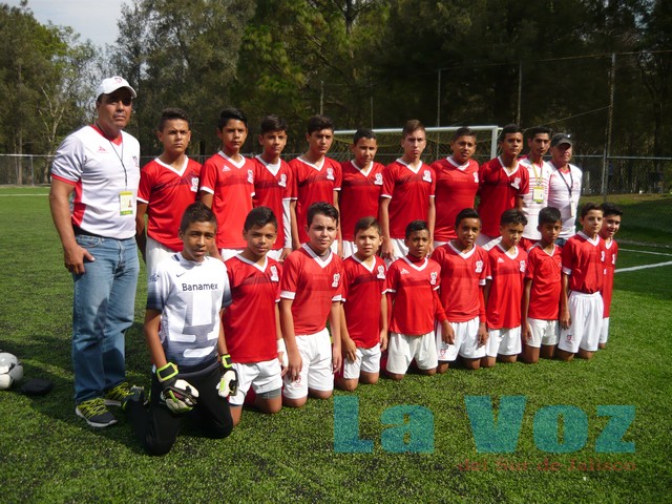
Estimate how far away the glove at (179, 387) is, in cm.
283.0
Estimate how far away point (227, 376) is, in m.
3.02
